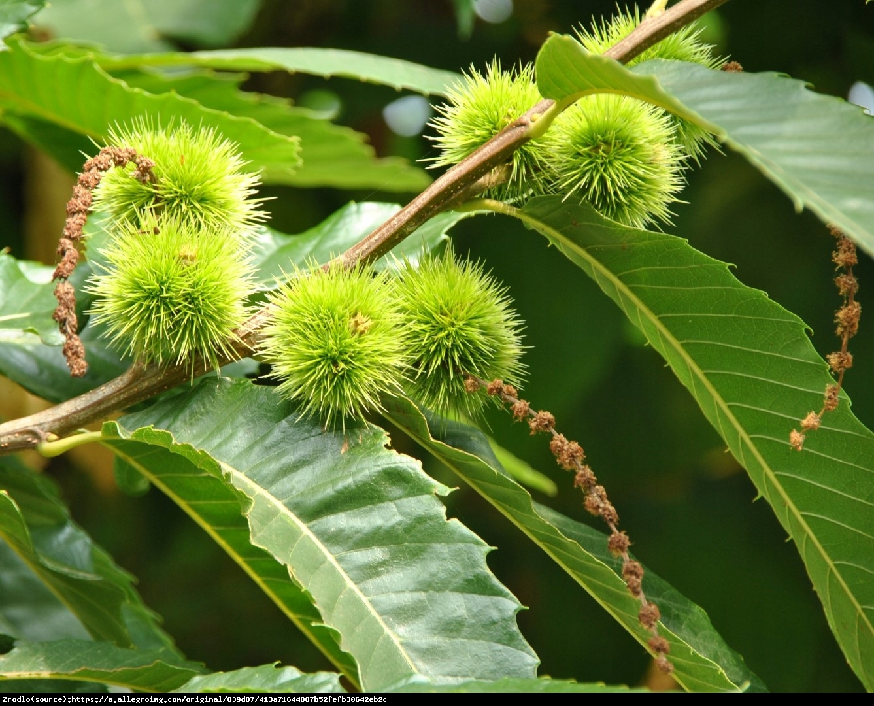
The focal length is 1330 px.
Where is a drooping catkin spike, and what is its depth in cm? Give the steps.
Pixel: (593, 501)
Opposite edges: (501, 381), (671, 669)
Span in the image = √((671 - 501)² + (669 - 381)²) = 334 px
Physical span ≈ 9.7 cm
Distance = focal length · physical span / span in the image = 1330 · 9.7 / 334 = 38.6 cm
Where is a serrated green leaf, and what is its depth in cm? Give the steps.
Pixel: (348, 531)
Opposite edges: (176, 397), (533, 674)
Span in the image = √((533 - 176)² + (674 - 397)²) = 452 px
Physical span ≈ 12.8 cm
Distance = focal length · physical span / span in the image = 1330 · 12.8 / 452 = 37.7 cm
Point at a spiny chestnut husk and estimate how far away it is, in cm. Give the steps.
Pixel: (456, 333)
Opposite edges: (442, 256), (472, 415)
Span in the image = √((472 - 442)² + (415 - 256)²) = 162 px
Physical span ≈ 5.1 cm
Distance = focal length · physical span / span in the image = 1330 · 5.1 / 162 = 41.9 cm
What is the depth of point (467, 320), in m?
0.416
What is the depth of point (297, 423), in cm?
40.4
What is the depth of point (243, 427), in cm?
40.3
